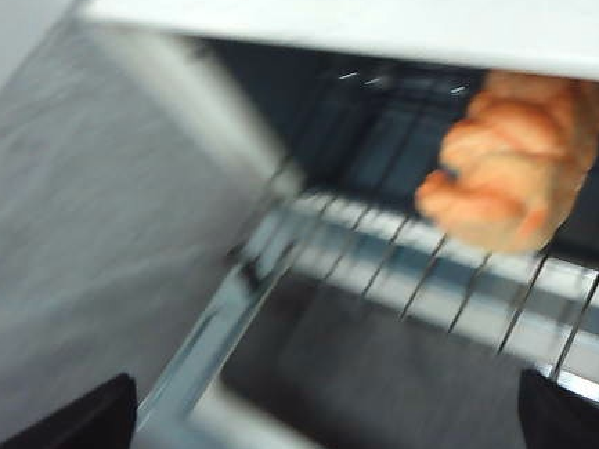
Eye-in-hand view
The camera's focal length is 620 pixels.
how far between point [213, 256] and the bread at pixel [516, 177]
roughly 10.2 inches

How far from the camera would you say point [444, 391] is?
roughly 12.7 inches

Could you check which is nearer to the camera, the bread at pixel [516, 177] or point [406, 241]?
the bread at pixel [516, 177]

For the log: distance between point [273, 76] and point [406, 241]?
roughly 4.5 inches

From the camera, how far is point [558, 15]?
roughly 6.2 inches

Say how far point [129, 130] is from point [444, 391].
roughly 15.0 inches

